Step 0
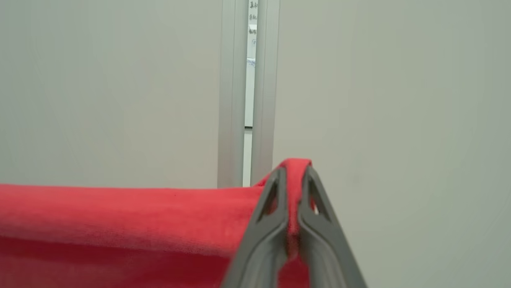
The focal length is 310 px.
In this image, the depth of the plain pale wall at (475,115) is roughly 44.9 cm.
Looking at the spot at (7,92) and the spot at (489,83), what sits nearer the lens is the spot at (489,83).
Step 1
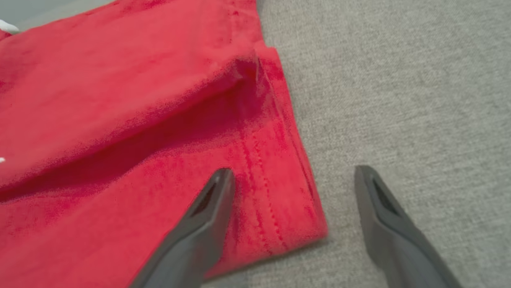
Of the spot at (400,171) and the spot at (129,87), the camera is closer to the spot at (400,171).
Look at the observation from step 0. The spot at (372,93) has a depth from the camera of 47.3 cm.
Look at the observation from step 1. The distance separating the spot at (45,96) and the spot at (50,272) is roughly 11.4 cm.
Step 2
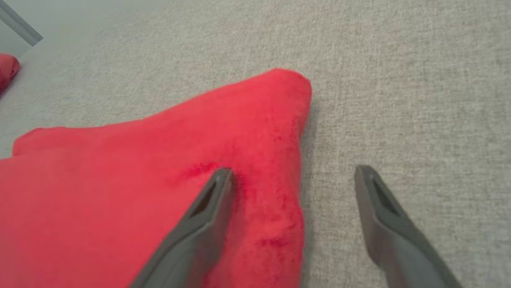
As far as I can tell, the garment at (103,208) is 13.4 cm from the camera.
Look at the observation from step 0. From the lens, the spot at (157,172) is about 50.8 cm away.
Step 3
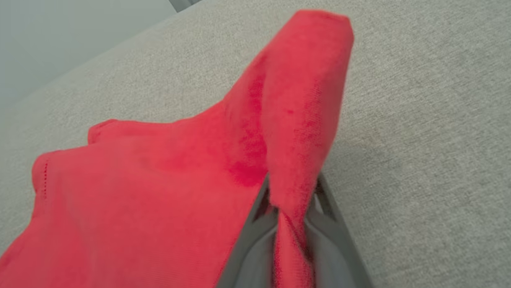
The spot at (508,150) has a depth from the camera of 12.1 cm.
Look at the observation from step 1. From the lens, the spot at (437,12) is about 14.0 cm away.
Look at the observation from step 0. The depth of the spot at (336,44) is 48.3 cm.
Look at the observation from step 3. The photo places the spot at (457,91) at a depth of 14.6 cm.
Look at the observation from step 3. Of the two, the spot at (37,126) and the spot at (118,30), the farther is the spot at (118,30).
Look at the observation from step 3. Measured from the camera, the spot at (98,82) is 33.1 cm away.
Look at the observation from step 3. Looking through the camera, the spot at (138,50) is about 34.3 cm away.
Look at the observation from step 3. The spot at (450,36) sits 16.9 cm from the camera.
